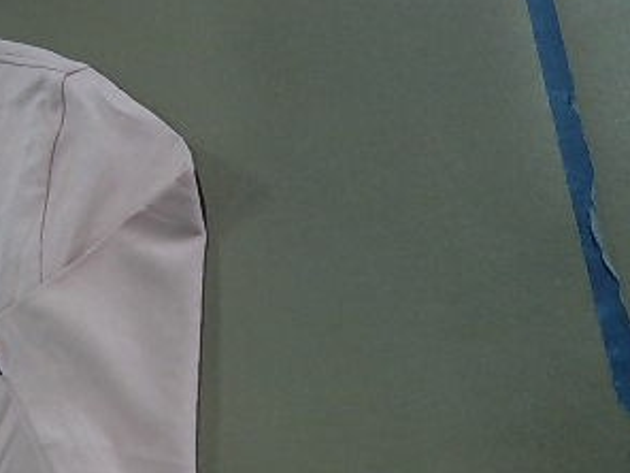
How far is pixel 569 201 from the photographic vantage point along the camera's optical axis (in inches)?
14.59

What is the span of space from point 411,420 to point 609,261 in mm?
92

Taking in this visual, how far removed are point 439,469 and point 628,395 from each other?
0.234ft

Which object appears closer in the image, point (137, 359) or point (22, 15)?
point (137, 359)

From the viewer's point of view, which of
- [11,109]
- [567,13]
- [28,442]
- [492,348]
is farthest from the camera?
[11,109]

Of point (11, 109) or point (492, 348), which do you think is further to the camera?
point (11, 109)

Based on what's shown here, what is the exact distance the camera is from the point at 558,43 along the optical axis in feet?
1.27

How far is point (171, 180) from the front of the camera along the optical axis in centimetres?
42.9

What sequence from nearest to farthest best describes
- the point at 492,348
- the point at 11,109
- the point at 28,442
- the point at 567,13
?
the point at 492,348, the point at 567,13, the point at 28,442, the point at 11,109

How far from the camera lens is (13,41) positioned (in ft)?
1.58

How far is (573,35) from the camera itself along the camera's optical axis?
387mm

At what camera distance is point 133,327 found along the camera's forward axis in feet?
1.35

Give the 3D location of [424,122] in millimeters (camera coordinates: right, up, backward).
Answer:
(44, 45, -398)

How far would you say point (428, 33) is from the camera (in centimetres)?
40.8

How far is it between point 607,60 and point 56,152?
243 mm

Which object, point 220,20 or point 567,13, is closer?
point 567,13

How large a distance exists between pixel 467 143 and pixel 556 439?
0.12 metres

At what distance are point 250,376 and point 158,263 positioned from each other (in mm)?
65

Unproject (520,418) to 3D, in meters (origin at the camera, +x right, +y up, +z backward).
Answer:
(0.073, -0.065, -0.355)

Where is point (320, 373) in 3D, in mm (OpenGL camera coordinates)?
(2, -54, -385)

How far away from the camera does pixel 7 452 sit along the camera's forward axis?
16.61 inches

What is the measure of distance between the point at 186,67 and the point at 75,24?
6.9 centimetres

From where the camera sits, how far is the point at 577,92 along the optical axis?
0.38 meters
